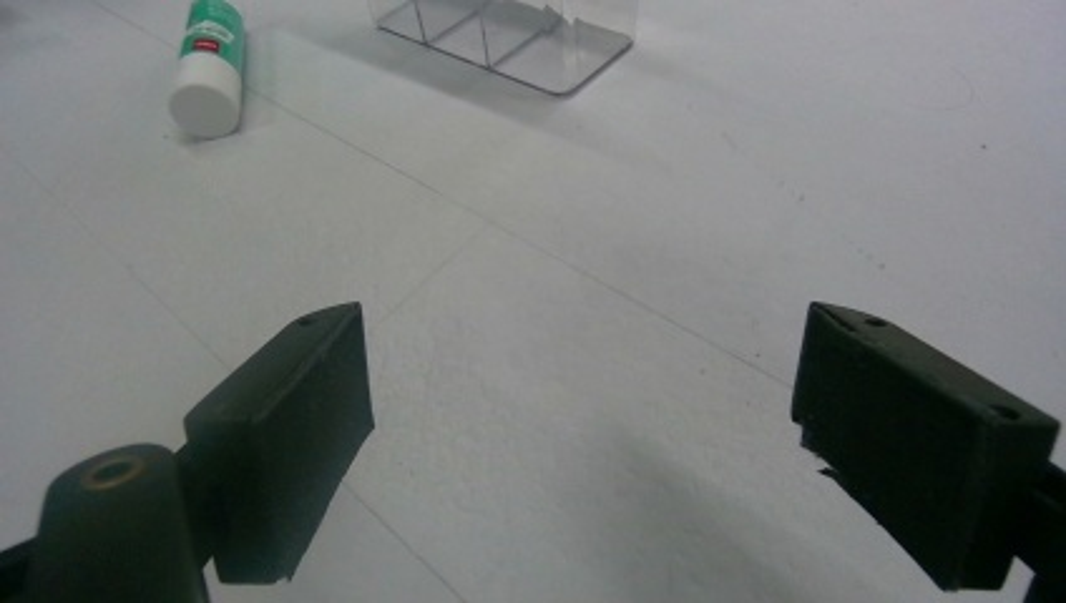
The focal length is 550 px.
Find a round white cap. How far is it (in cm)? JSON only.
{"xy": [204, 99], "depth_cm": 22.3}
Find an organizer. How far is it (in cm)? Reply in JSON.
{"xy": [491, 36], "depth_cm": 26.5}
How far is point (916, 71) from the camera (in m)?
0.228
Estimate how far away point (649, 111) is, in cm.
22.5
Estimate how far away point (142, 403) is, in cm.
16.1
